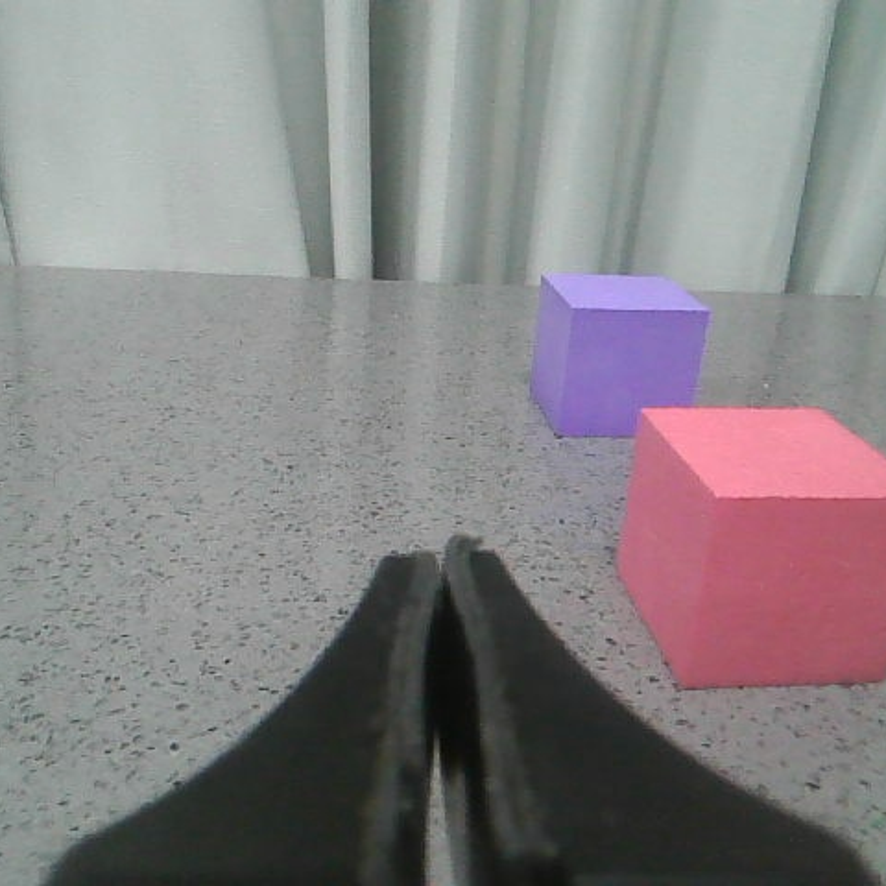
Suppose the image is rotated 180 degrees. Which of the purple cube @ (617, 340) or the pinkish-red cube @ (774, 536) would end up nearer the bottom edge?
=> The purple cube.
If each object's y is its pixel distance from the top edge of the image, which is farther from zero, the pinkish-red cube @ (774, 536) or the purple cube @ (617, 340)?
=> The pinkish-red cube.
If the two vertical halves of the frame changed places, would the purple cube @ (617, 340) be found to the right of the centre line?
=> No.
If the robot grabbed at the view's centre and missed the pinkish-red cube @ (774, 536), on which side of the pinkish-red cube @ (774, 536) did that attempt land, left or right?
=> Left.
